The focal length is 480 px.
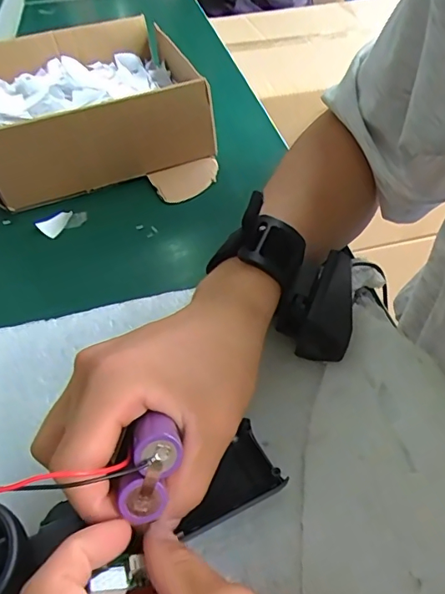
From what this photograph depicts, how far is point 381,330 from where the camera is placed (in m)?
0.290

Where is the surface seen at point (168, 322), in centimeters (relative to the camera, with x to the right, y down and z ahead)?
(-2.6, 1.3, 23.1)

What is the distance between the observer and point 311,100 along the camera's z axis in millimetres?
717

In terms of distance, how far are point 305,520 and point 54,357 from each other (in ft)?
0.579

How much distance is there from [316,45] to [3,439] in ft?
2.969

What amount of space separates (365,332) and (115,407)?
169 millimetres

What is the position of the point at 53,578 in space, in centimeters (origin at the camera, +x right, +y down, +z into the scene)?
(-5.1, 8.5, 14.4)

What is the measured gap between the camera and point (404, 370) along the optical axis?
0.879ft

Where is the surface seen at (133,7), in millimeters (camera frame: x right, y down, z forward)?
(-171, -562, 972)

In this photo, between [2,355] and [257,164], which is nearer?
[2,355]

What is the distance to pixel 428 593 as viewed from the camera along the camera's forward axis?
189mm

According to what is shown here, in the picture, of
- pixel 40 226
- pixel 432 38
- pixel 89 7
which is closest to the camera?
pixel 432 38

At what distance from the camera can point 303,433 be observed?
0.246m

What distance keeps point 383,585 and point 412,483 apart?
0.049 metres

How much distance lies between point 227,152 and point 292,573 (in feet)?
1.201

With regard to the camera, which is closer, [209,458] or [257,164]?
[209,458]

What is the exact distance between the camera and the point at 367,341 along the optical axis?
0.283m

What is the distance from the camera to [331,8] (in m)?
0.945

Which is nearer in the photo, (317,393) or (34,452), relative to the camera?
(34,452)

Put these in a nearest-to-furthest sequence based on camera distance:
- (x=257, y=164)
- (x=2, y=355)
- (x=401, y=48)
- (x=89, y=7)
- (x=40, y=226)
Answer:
(x=401, y=48) < (x=2, y=355) < (x=40, y=226) < (x=257, y=164) < (x=89, y=7)

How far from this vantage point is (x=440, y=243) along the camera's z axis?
345 millimetres

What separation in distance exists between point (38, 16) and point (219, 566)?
3.187ft

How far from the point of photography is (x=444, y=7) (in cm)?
23.0
